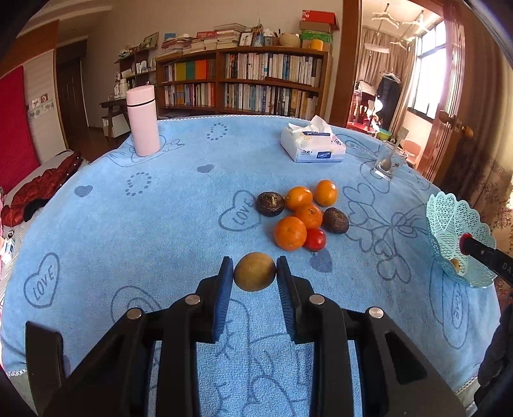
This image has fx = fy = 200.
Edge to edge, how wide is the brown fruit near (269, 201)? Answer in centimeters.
Approx. 4.0 cm.
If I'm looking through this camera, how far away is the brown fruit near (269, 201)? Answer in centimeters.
Approx. 26.5 cm.
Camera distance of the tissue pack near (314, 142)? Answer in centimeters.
Approx. 37.2 cm.
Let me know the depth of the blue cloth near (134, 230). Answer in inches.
Approx. 9.0 in.
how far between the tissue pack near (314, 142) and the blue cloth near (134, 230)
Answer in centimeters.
Approx. 35.7 cm.
